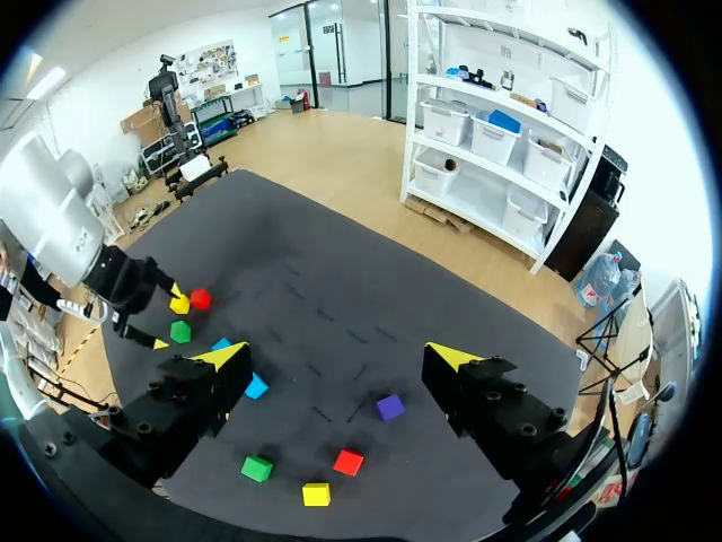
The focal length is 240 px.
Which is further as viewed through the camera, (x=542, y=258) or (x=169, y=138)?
(x=169, y=138)

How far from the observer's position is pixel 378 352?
0.350 m

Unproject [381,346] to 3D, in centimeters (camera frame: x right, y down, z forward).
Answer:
(5.7, 13.1, 35.7)

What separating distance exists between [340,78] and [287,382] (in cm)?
392.3

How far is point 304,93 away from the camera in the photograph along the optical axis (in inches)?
127.23

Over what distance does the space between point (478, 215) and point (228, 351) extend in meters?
1.607

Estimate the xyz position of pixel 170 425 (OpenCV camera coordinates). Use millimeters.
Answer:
(-46, 43, 39)

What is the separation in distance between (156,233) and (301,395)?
0.663 m

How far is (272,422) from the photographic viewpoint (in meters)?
0.282

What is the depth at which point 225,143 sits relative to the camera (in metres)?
2.840

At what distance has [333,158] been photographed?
221.9cm

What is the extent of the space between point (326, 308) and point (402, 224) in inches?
50.83

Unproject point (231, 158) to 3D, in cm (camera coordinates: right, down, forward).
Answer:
(-136.6, -125.5, 244.1)

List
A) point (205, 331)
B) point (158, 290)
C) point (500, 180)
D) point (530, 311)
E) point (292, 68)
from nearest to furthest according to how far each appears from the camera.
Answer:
point (205, 331) < point (158, 290) < point (530, 311) < point (500, 180) < point (292, 68)

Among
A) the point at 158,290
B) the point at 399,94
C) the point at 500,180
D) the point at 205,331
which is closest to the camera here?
the point at 205,331

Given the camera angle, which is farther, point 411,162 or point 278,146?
point 278,146

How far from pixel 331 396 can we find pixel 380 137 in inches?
111.67

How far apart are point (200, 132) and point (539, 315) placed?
3.970 metres

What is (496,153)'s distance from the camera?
1.014m

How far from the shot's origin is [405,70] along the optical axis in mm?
2284

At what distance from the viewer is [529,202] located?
1.144 m

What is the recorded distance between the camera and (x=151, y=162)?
2.186 meters

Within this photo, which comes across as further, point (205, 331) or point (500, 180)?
point (500, 180)
